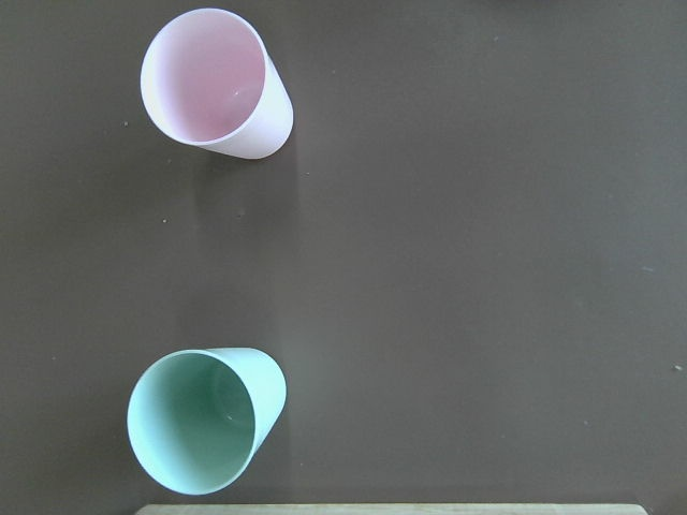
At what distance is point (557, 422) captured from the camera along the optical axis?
1.012 feet

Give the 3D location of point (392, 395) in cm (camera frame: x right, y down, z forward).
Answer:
(3.1, 9.3, 32.9)

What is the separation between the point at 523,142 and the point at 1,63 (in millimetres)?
408

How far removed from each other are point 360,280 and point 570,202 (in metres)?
0.143

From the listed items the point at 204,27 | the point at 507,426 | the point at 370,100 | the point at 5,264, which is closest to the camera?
the point at 204,27

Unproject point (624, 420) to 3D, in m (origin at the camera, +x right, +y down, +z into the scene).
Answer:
(0.170, 0.100, 0.301)

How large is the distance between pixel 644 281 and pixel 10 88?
0.484 meters

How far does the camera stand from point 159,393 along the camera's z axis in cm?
29.5

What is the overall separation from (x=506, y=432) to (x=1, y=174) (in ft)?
1.388

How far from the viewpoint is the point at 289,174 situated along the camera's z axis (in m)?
0.349

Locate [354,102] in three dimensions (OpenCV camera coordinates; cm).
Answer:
(0.7, -10.6, 34.2)

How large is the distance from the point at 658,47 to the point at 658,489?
0.270 meters

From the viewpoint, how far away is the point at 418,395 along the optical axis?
32.6cm

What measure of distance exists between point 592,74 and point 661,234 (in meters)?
0.109

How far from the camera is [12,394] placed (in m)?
0.385

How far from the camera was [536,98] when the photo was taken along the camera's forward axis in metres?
0.319

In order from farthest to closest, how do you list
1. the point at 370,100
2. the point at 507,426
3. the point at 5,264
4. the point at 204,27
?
1. the point at 5,264
2. the point at 370,100
3. the point at 507,426
4. the point at 204,27

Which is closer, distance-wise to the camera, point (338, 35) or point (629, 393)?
point (629, 393)

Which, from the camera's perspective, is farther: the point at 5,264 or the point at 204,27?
the point at 5,264

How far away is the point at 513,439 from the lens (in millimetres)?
313

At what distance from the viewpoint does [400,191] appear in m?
0.333

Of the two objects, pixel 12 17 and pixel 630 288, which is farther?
pixel 12 17

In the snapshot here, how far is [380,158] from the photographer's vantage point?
0.337 metres
